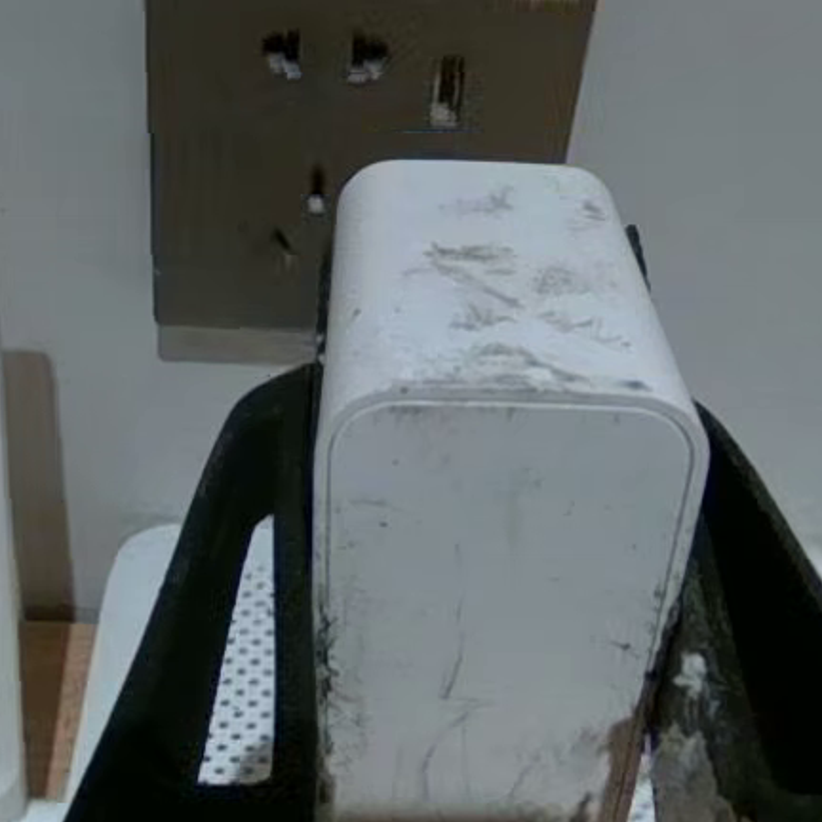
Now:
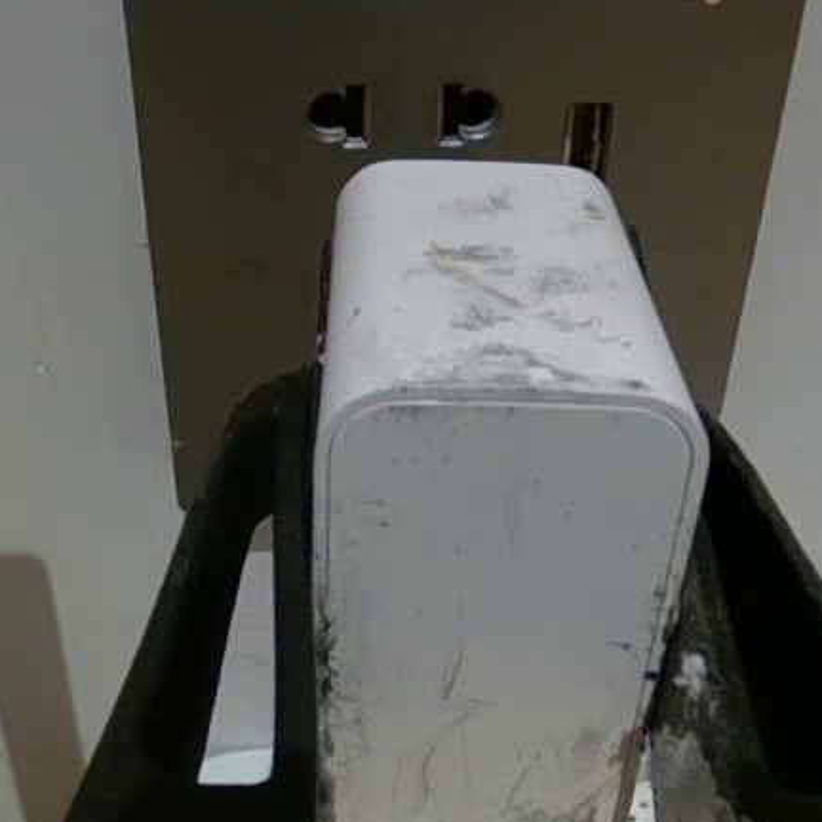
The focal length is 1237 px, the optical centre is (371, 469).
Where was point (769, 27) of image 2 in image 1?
[572, 18]
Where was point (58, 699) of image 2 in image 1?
[53, 473]
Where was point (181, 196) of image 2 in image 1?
[172, 98]
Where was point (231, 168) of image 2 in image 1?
[206, 81]
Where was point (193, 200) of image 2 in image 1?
[179, 101]
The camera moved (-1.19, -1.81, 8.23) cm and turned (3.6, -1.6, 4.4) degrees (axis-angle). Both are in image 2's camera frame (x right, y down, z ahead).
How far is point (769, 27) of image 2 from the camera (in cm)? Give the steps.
In image 1: (572, 18)
Lens distortion: small
Corrected for the turn = (572, 18) rotated by (-3.6, 1.6, -4.4) degrees = (571, 87)
Shift in x = 571 - 769 = -198 px
Pixels from centre = 571 - 371 = 200 px
Depth = (focal length * move right - pixels from centre * move ahead) / shift = (1237 * (-1.19) - 200 * 8.23) / (-198) = (-1472.03 - 1646) / (-198) = -3118.03 / (-198) = 15.7 cm
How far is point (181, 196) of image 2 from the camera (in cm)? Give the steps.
In image 1: (172, 98)
Lens distortion: small
Corrected for the turn = (172, 98) rotated by (-3.6, 1.6, -4.4) degrees = (186, 197)
Shift in x = 186 - 181 = 5 px, too small to triangulate
Depth by eye ~ 16.4 cm
